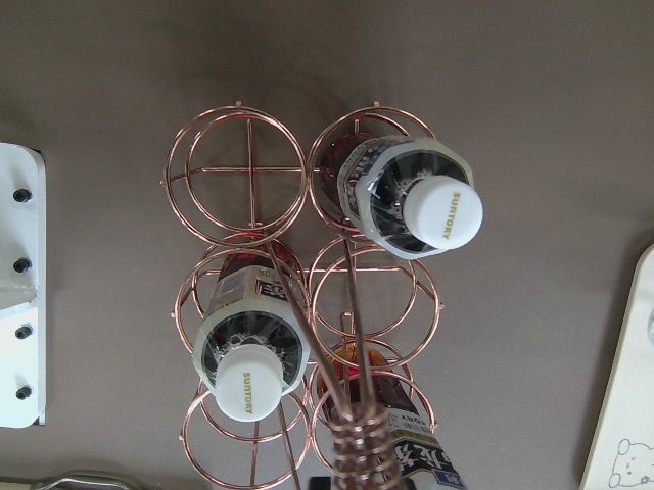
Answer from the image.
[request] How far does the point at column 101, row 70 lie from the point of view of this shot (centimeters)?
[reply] 37.9 cm
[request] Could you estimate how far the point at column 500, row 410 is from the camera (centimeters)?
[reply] 47.3 cm
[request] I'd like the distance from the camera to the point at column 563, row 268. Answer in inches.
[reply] 17.3 in
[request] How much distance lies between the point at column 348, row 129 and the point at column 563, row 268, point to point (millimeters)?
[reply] 236 mm
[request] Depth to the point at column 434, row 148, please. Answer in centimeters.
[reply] 23.2 cm
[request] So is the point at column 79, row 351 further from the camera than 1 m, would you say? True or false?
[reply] false
